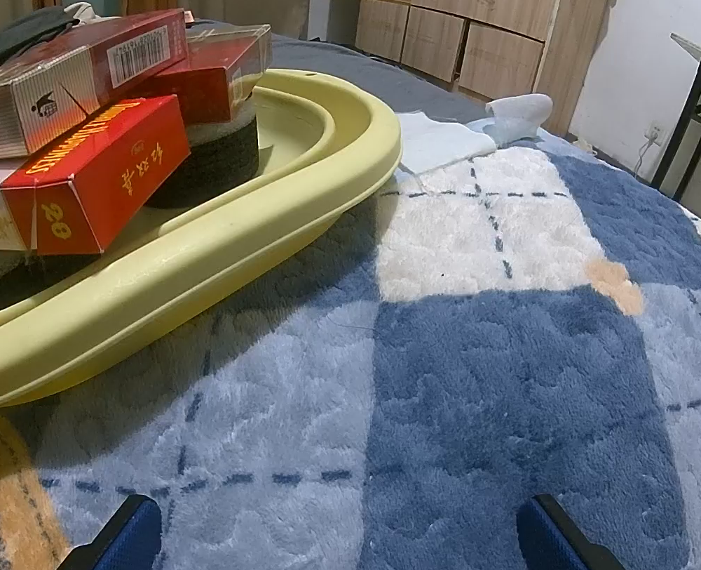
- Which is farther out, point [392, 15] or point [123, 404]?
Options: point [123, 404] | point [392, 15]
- point [392, 15]
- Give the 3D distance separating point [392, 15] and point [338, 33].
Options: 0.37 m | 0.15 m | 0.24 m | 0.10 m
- 0.37 m
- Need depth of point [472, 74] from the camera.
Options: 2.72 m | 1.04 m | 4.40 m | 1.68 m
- 1.68 m
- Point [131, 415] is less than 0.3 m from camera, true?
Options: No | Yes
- Yes
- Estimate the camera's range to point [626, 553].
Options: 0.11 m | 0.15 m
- 0.11 m
